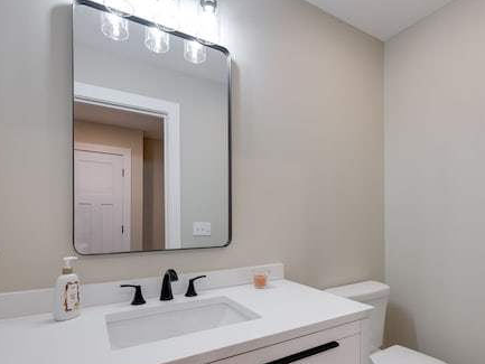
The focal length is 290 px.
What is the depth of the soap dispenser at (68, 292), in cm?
93.3
